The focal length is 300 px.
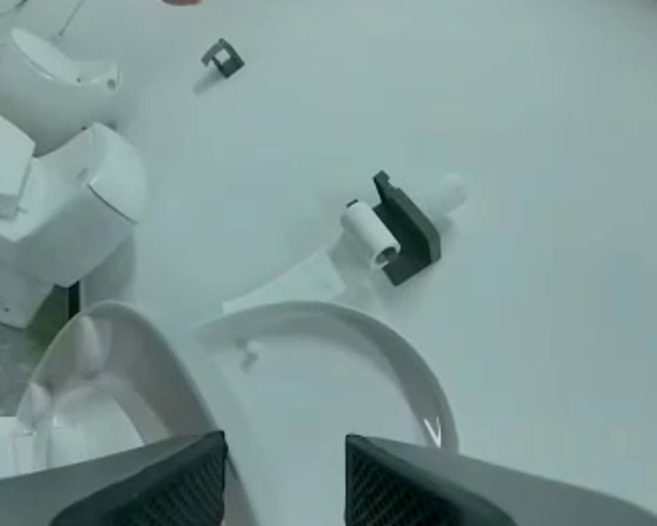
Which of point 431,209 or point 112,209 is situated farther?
point 112,209

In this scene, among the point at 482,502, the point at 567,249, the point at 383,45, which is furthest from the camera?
the point at 383,45

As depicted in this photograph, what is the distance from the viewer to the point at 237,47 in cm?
121.8

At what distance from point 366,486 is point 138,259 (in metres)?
0.97

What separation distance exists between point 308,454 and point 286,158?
69.1 cm

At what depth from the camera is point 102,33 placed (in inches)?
51.40

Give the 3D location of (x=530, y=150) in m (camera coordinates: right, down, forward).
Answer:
(0.412, -0.231, 0.562)

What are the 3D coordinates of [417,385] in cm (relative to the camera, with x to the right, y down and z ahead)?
(9.5, 12.6, 30.1)

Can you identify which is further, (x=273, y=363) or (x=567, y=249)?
(x=567, y=249)

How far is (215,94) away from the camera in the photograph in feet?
3.55

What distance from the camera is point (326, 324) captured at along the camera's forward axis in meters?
0.34

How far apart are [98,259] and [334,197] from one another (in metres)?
0.62

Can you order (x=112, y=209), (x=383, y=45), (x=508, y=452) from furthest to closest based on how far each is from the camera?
(x=383, y=45) > (x=112, y=209) > (x=508, y=452)

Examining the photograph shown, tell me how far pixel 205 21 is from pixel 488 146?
1.81m

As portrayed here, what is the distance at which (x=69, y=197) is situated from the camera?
0.54 metres

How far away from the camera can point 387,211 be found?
22.23 inches

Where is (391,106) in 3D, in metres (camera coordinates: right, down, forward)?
(0.163, -0.393, 0.732)

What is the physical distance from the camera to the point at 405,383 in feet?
1.01

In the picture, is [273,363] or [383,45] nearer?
[273,363]

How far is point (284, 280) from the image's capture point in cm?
55.9

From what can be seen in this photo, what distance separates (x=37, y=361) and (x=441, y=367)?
1.12 m

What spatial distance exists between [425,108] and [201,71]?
1.11 m

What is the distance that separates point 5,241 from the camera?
470 millimetres
